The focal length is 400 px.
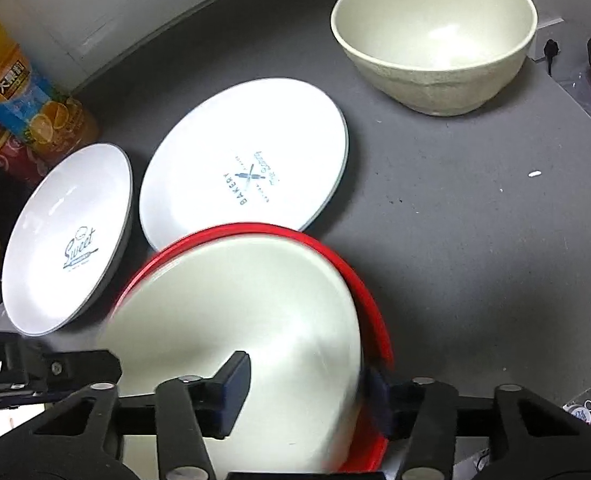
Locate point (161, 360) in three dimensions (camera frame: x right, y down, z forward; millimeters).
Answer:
(-66, 58, 182)

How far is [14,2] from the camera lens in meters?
0.309

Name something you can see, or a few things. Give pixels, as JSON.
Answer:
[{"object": "red bowl", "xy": [368, 298]}]

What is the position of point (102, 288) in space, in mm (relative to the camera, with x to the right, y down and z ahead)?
(-158, 38, 298)

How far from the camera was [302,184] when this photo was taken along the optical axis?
28.7 centimetres

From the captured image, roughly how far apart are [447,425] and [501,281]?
175 millimetres

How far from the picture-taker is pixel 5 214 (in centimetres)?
43.5

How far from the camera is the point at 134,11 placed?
39.0cm

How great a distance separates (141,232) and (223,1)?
28.8 cm

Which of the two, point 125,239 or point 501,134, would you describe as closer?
point 501,134

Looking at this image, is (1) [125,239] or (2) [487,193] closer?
(2) [487,193]

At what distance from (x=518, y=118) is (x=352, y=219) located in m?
0.152

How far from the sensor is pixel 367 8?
28.3cm

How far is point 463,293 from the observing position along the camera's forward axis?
223 millimetres

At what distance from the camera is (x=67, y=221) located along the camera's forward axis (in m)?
0.380

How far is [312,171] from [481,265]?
132 mm

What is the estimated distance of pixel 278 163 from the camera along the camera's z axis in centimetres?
30.7

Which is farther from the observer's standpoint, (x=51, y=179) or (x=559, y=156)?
(x=51, y=179)
